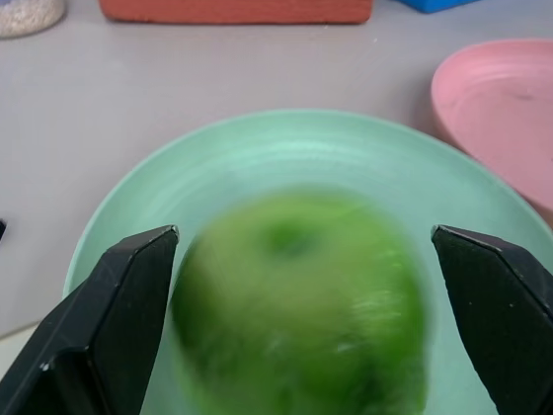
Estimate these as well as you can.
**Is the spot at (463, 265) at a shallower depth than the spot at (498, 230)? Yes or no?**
Yes

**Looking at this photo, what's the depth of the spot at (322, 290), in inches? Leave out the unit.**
3.2

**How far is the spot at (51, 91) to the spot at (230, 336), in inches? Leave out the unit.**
10.3

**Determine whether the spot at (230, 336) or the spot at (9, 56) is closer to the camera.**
spot at (230, 336)

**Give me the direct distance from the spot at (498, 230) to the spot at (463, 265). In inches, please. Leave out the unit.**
3.9

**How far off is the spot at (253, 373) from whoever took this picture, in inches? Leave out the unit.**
3.1

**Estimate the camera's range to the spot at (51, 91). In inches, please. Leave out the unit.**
10.6

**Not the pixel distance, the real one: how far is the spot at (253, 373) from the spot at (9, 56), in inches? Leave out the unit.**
13.4

